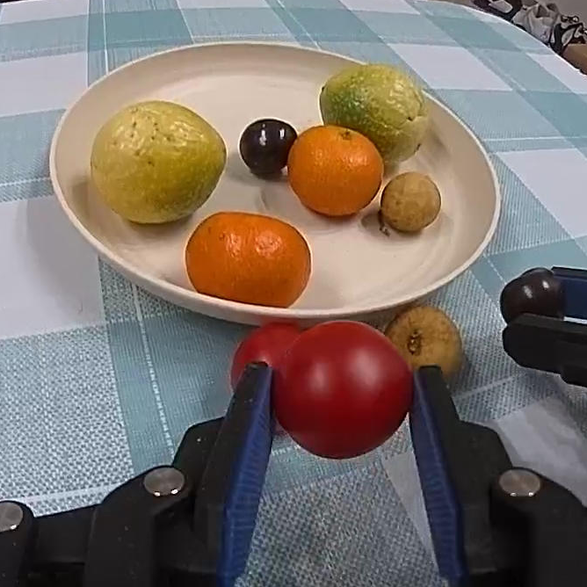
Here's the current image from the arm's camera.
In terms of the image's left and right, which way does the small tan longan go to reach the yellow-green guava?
Left.
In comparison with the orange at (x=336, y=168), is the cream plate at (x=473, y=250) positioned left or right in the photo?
Right.
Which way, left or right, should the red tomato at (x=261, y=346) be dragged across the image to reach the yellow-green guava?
Left.
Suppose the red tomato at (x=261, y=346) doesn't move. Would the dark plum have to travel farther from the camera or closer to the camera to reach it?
Closer.
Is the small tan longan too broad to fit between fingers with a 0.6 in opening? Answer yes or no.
Yes.
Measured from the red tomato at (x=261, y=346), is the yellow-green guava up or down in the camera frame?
Up.
